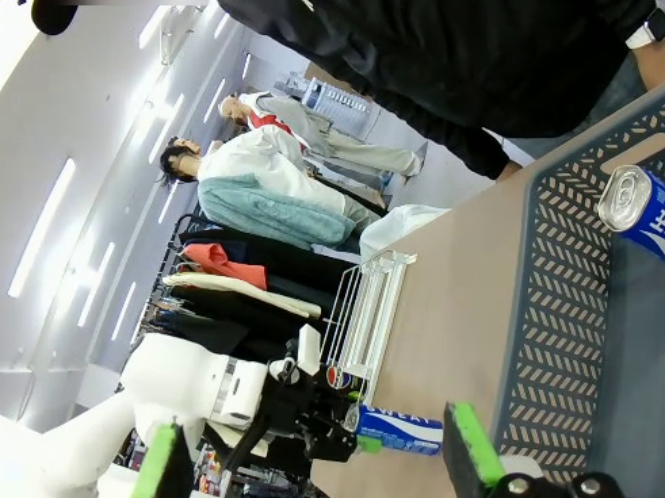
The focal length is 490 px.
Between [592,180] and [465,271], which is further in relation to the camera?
[465,271]

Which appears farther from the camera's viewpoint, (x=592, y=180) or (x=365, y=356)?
(x=365, y=356)

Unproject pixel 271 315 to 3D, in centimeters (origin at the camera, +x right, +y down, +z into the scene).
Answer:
(-24.9, 27.3, 197.9)

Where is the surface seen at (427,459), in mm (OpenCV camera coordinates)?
(141, 311, 671)

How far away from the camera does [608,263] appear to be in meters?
0.470

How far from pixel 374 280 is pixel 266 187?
49.37 inches

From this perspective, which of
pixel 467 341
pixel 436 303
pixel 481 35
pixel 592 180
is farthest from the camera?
pixel 436 303

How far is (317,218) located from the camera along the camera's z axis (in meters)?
2.323

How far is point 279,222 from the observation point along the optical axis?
7.636 feet

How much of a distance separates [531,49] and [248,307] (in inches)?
62.36

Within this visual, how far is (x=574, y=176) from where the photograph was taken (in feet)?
1.466

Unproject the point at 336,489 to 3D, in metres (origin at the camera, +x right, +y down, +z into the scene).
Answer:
(0.009, 0.494, 0.927)

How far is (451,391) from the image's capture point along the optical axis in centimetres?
68.6

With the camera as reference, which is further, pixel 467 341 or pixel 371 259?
pixel 371 259

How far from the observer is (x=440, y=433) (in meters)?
0.639

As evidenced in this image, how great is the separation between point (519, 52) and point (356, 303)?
798mm

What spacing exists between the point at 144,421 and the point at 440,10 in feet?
2.136

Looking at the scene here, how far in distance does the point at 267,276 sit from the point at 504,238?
153.8cm

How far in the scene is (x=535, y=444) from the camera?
385 mm

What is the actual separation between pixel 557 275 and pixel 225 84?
569.4 centimetres

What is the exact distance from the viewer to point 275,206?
2286 mm

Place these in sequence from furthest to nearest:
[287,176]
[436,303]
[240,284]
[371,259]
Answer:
[287,176] > [240,284] > [371,259] > [436,303]

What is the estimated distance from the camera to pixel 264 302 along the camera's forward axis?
6.459 ft
